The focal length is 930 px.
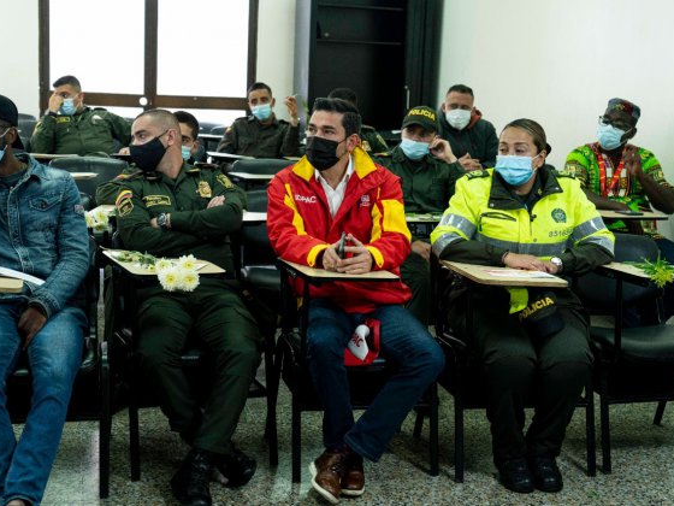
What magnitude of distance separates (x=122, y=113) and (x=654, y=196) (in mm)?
6326

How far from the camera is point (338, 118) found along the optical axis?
3.57 meters

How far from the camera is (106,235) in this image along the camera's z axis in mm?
3774

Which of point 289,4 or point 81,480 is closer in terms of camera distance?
point 81,480

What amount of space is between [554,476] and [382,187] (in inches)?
47.8

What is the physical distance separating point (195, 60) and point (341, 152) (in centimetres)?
689

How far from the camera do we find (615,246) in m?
3.95

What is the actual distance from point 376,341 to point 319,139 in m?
0.82

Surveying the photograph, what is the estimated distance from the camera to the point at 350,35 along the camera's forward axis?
31.1ft

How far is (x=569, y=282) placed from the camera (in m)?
3.83

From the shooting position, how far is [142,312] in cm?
322

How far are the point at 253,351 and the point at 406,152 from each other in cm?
196

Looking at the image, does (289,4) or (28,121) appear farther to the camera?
(289,4)

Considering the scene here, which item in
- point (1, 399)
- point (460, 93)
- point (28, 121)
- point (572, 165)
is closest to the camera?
point (1, 399)

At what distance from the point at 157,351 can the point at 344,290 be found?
732mm

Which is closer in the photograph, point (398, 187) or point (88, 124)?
point (398, 187)

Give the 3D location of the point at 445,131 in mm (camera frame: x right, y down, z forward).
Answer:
(745, -828, 6394)

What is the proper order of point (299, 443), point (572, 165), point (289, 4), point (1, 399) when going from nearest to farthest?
point (1, 399) → point (299, 443) → point (572, 165) → point (289, 4)

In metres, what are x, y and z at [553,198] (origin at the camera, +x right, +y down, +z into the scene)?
(0.84, -0.21, 3.62)

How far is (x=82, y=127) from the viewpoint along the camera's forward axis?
7.15 meters

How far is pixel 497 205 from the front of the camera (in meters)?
3.57

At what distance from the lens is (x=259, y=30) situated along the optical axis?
1011 centimetres

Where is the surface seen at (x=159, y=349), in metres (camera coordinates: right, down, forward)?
(-0.58, 0.31, 3.03)
